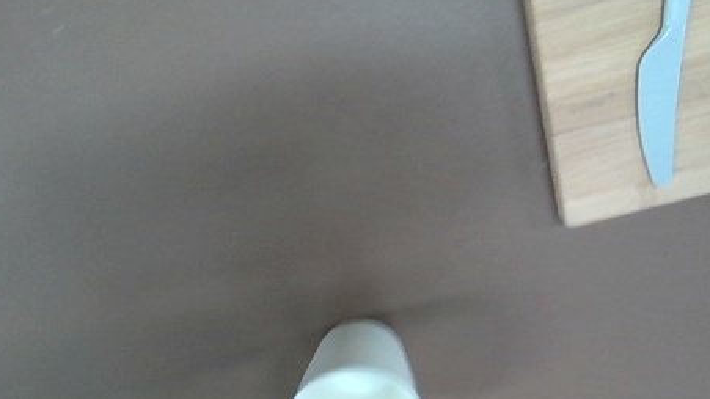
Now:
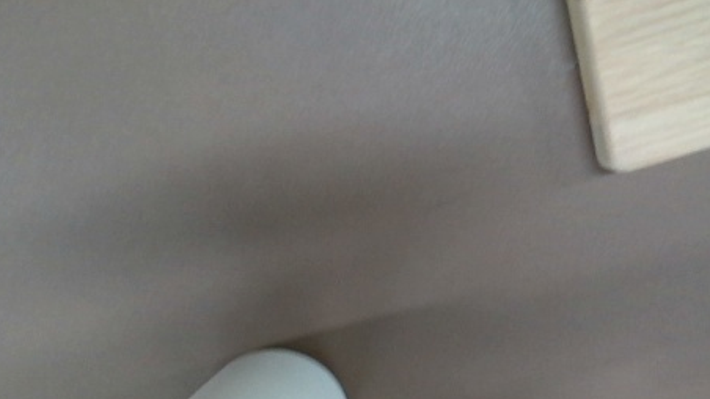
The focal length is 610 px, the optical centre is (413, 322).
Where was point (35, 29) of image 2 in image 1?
[238, 138]
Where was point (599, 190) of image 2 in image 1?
[559, 234]
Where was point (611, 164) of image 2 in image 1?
[565, 221]
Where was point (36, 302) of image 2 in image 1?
[221, 291]
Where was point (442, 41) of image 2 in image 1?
[472, 150]
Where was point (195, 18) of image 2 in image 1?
[331, 134]
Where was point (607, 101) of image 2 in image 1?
[564, 189]
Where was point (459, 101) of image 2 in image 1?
[480, 183]
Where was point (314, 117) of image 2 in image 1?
[396, 190]
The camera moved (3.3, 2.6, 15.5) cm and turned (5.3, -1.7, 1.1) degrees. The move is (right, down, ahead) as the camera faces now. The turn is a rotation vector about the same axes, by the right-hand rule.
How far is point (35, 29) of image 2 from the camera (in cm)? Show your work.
In image 1: (238, 138)
Lens distortion: small
Without the rotation = (238, 138) rotated by (-5.3, 1.7, -1.1) degrees = (258, 202)
Disparity in x = 258 − 35 = 223 px
Pixels from centre = 258 − 413 = -155 px
Depth = (focal length × move right − pixels from centre × move ahead) ÷ disparity = (610 × 3.3 − (-155) × 15.5) ÷ 223 = (2013 − (-2402.5)) ÷ 223 = 4415.5 ÷ 223 = 19.8 cm
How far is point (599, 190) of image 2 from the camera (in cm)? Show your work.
In image 1: (559, 234)
Lens distortion: small
Without the rotation = (559, 234) rotated by (-5.3, 1.7, -1.1) degrees = (576, 288)
Disparity in y = 288 − 190 = 98 px
Pixels from centre = 288 − 322 = -34 px
Depth = (focal length × move down − pixels from centre × move ahead) ÷ disparity = (610 × 2.6 − (-34) × 15.5) ÷ 98 = (1586 − (-527)) ÷ 98 = 2113 ÷ 98 = 21.6 cm
